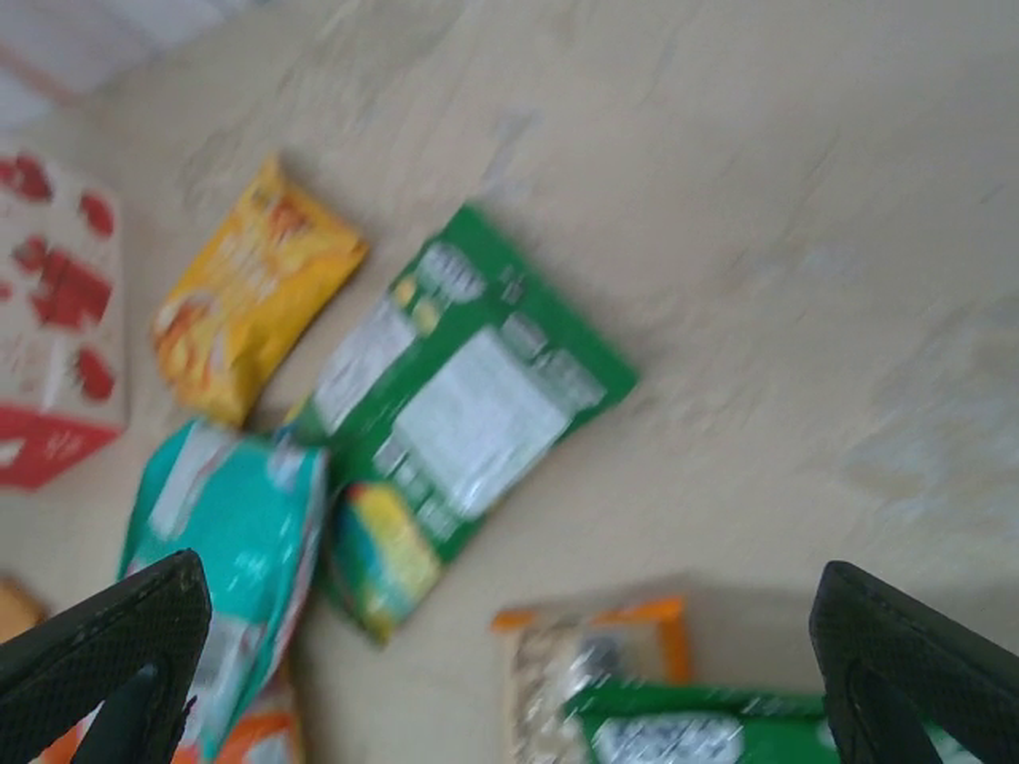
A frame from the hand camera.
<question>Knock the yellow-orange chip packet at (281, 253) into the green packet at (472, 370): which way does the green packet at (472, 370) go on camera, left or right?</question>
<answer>right</answer>
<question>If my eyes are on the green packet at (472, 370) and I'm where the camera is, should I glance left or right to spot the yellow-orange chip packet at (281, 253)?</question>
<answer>left</answer>
